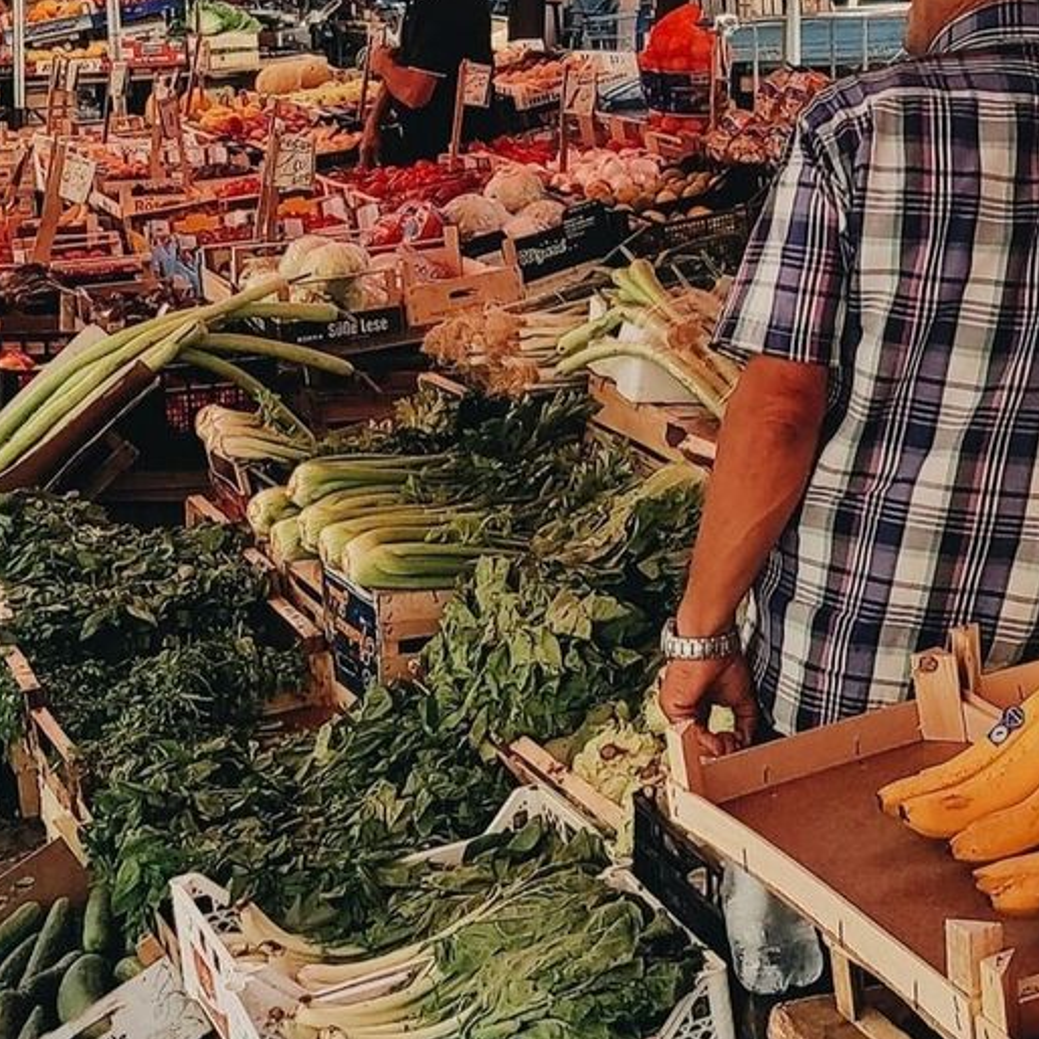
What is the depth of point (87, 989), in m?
3.53
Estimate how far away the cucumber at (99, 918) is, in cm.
364.6
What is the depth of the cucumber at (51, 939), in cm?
371.9
